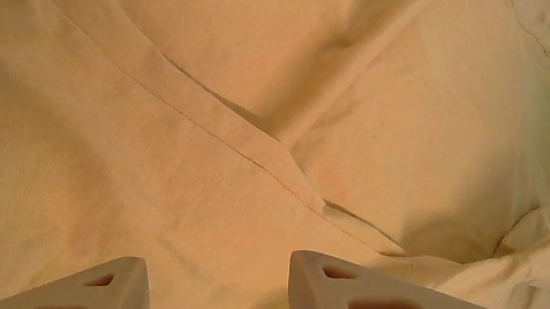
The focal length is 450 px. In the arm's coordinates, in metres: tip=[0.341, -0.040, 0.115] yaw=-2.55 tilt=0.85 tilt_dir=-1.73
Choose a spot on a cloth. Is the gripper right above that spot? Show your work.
Cloth: pixel (209, 57)
Going straight down, the gripper lands at: (57, 224)
Gap right in the image ≈ 0.070 m
Gap up in the image ≈ 0.075 m
Image right, in the arm's axes = (cos(yaw), sin(yaw)) = (cos(-2.55), sin(-2.55)) = (-0.830, -0.558)
Image up, in the arm's axes = (-sin(yaw), cos(yaw)) = (0.558, -0.830)
Move = gap right × image right + gap up × image up = 0.070 × (-0.830, -0.558) + 0.075 × (0.558, -0.830) = (-0.016, -0.101) m
Goal = tip + move = (0.341, -0.040) + (-0.016, -0.101) = (0.325, -0.141) m
Length of the move = √((-0.016)² + (-0.101)²) = 0.102 m
Lined up (within 0.02 m)? 0.102 ≥ 0.02, so no
